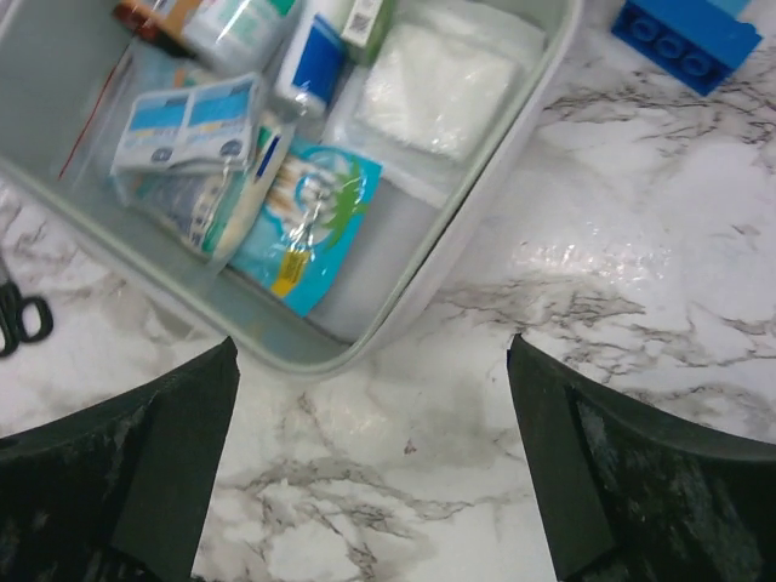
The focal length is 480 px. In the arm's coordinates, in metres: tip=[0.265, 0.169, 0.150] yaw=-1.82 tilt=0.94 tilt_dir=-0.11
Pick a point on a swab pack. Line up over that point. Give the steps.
Swab pack: pixel (304, 223)
Spot straight below the gripper: (425, 339)
Offset right in the picture ≈ -0.062 m
Offset up in the picture ≈ 0.065 m
Picture right, in the arm's axes = (cos(yaw), sin(yaw)) = (cos(-1.82), sin(-1.82)) = (-0.247, -0.969)
Picture up, in the arm's axes = (-sin(yaw), cos(yaw)) = (0.969, -0.247)
Move = offset right × picture right + offset up × picture up = -0.062 × (-0.247, -0.969) + 0.065 × (0.969, -0.247) = (0.078, 0.044) m
Goal = tip + move = (0.265, 0.169) + (0.078, 0.044) = (0.343, 0.213) m
Distance to move = √(0.078² + 0.044²) = 0.090 m
Lined up already (within 0.02 m)? 0.090 ≥ 0.02, so no
